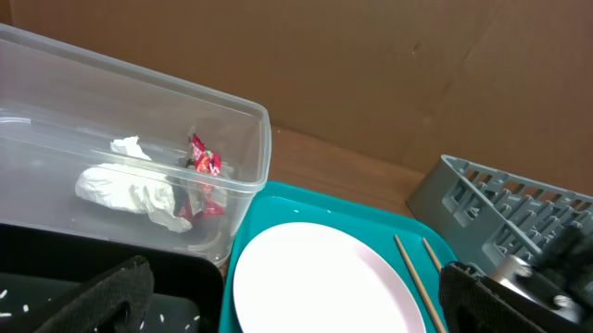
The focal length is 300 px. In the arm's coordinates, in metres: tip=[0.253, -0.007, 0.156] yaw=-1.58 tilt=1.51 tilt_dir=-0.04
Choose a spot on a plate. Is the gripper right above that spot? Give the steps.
Plate: pixel (316, 283)
Spot straight below the gripper: below the image
Offset right in the image ~ 0.081 m
Offset up in the image ~ 0.138 m
Image right, in the arm's axes = (cos(yaw), sin(yaw)) = (cos(-1.58), sin(-1.58)) = (-0.009, -1.000)
Image up, in the arm's axes = (-sin(yaw), cos(yaw)) = (1.000, -0.009)
Move = offset right * image right + offset up * image up = 0.081 * (-0.009, -1.000) + 0.138 * (1.000, -0.009) = (0.137, -0.082) m
New position = tip + move = (0.253, -0.007) + (0.137, -0.082) = (0.390, -0.089) m
Length of the move = sqrt(0.137**2 + (-0.082)**2) = 0.160 m
Lined up (within 0.02 m)? 0.160 >= 0.02, so no
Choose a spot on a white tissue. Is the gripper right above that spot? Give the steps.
White tissue: pixel (124, 188)
Spot straight below the gripper: below the image
Offset right in the image ~ -0.122 m
Offset up in the image ~ 0.167 m
Image right, in the arm's axes = (cos(yaw), sin(yaw)) = (cos(-1.58), sin(-1.58)) = (-0.009, -1.000)
Image up, in the arm's axes = (-sin(yaw), cos(yaw)) = (1.000, -0.009)
Move = offset right * image right + offset up * image up = -0.122 * (-0.009, -1.000) + 0.167 * (1.000, -0.009) = (0.168, 0.120) m
New position = tip + move = (0.253, -0.007) + (0.168, 0.120) = (0.421, 0.113) m
Length of the move = sqrt(0.168**2 + 0.120**2) = 0.206 m
Lined up (within 0.02 m)? 0.206 >= 0.02, so no
